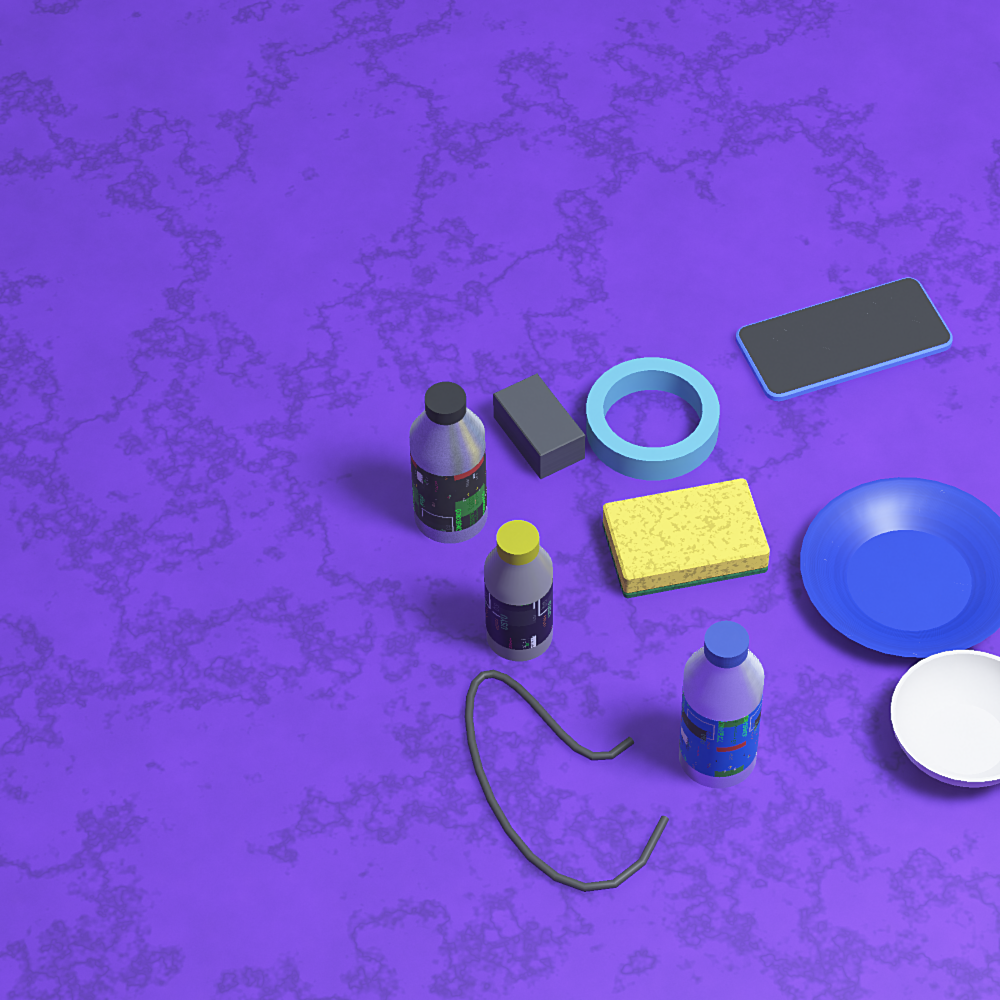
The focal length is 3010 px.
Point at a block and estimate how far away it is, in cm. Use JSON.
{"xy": [539, 426], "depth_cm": 227.5}
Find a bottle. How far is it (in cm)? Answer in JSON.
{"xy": [448, 467], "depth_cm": 217.3}
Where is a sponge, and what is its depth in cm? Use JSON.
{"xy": [685, 538], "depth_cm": 221.4}
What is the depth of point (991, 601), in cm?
219.3
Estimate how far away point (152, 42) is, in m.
2.573
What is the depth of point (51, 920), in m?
2.060
